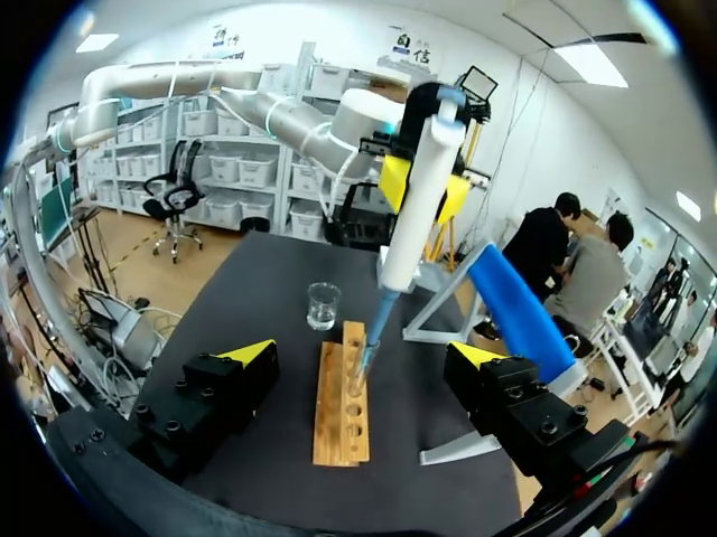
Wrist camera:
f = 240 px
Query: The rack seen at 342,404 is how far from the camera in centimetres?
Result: 27.5
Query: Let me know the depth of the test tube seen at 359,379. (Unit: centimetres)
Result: 26.8
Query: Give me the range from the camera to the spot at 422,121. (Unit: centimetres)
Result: 19.0
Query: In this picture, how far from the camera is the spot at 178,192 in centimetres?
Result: 140.4
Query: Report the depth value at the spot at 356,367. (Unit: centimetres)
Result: 25.4
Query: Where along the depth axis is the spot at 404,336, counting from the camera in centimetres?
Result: 50.4
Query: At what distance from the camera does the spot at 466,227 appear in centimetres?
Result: 250.2
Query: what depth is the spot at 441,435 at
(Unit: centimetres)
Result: 31.7
